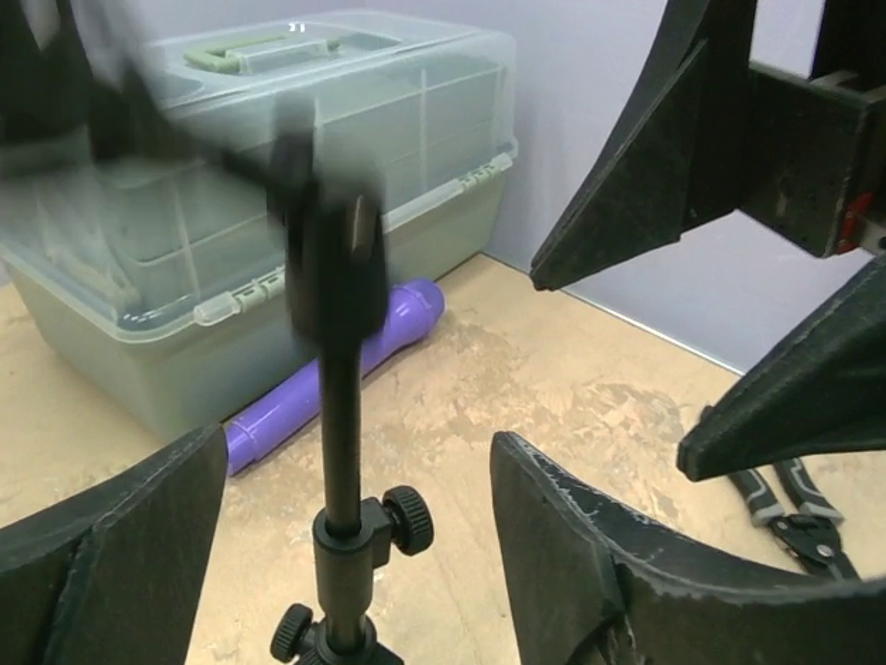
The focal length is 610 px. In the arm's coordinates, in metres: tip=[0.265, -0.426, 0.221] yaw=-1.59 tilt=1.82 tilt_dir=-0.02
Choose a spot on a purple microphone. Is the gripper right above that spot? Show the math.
Purple microphone: at (285, 408)
Going straight down, the gripper lands at: (358, 564)
Gap right in the picture ≈ -0.058 m
Gap up in the picture ≈ 0.210 m
Picture right, in the arm's axes = (cos(yaw), sin(yaw)) = (cos(-1.59), sin(-1.59)) = (-0.019, -1.000)
Picture up, in the arm's axes = (-sin(yaw), cos(yaw)) = (1.000, -0.019)
Move = gap right · picture right + gap up · picture up = -0.058 · (-0.019, -1.000) + 0.210 · (1.000, -0.019) = (0.211, 0.054) m
New position = tip + move = (0.265, -0.426) + (0.211, 0.054) = (0.476, -0.372) m
Length of the move = √(0.211² + 0.054²) = 0.218 m
Lined up (within 0.02 m)? 0.218 ≥ 0.02, so no
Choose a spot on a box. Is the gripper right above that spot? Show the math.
Box: at (136, 246)
Going straight down, the gripper lands at: (358, 564)
Gap right in the picture ≈ -0.126 m
Gap up in the picture ≈ 0.189 m
Picture right, in the arm's axes = (cos(yaw), sin(yaw)) = (cos(-1.59), sin(-1.59)) = (-0.019, -1.000)
Picture up, in the arm's axes = (-sin(yaw), cos(yaw)) = (1.000, -0.019)
Move = gap right · picture right + gap up · picture up = -0.126 · (-0.019, -1.000) + 0.189 · (1.000, -0.019) = (0.191, 0.122) m
New position = tip + move = (0.265, -0.426) + (0.191, 0.122) = (0.456, -0.304) m
Length of the move = √(0.191² + 0.122²) = 0.227 m
Lined up (within 0.02 m)? 0.227 ≥ 0.02, so no
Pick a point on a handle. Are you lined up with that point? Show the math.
Handle: at (813, 504)
Going straight down, the gripper lands at: (358, 564)
Gap right in the picture ≈ 0.281 m
Gap up in the picture ≈ 0.147 m
Picture right, in the arm's axes = (cos(yaw), sin(yaw)) = (cos(-1.59), sin(-1.59)) = (-0.019, -1.000)
Picture up, in the arm's axes = (-sin(yaw), cos(yaw)) = (1.000, -0.019)
Move = gap right · picture right + gap up · picture up = 0.281 · (-0.019, -1.000) + 0.147 · (1.000, -0.019) = (0.142, -0.284) m
New position = tip + move = (0.265, -0.426) + (0.142, -0.284) = (0.407, -0.710) m
Length of the move = √(0.142² + (-0.284)²) = 0.318 m
Lined up (within 0.02 m)? 0.318 ≥ 0.02, so no
